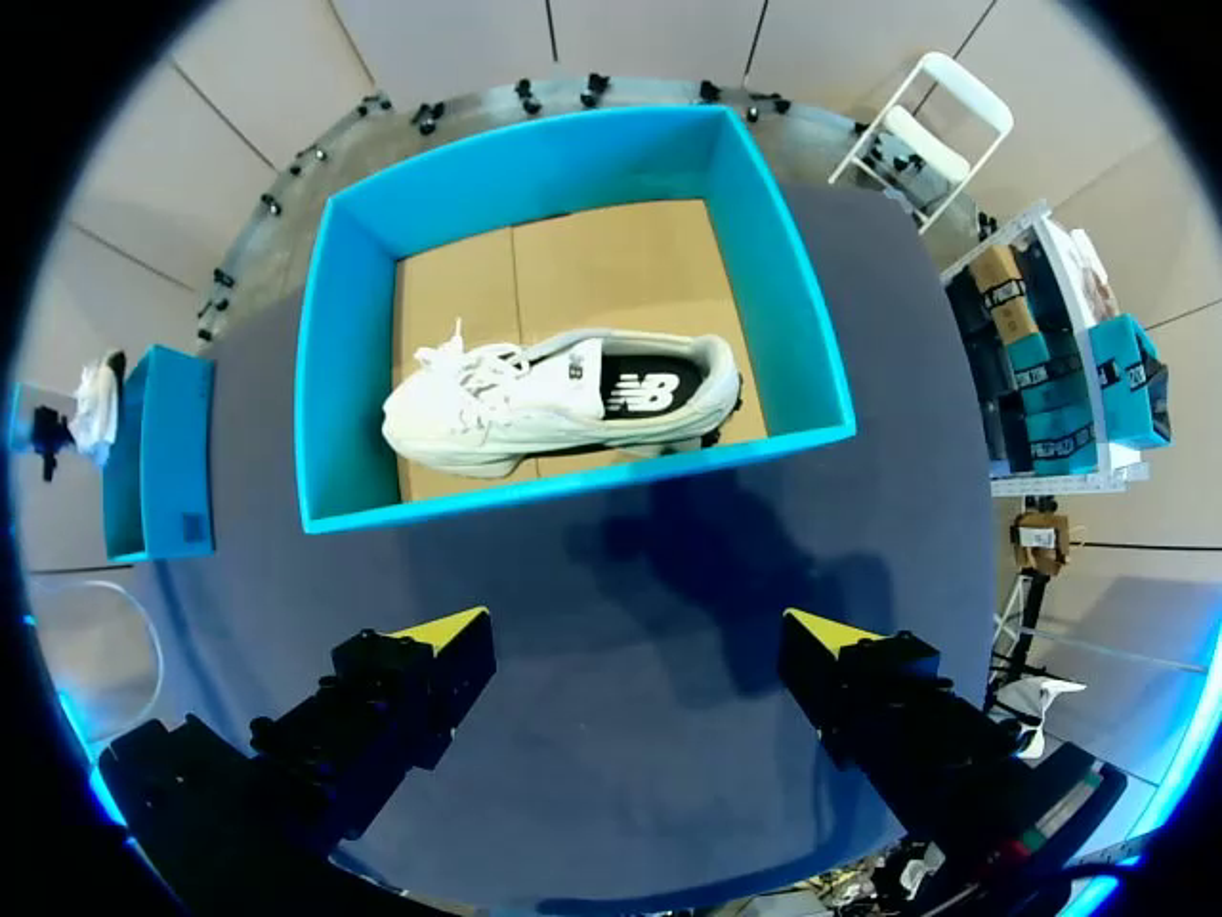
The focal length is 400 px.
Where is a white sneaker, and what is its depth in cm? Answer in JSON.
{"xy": [564, 402], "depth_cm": 24.4}
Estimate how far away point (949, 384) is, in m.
0.37
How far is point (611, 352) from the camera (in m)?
0.29
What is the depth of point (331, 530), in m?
0.21
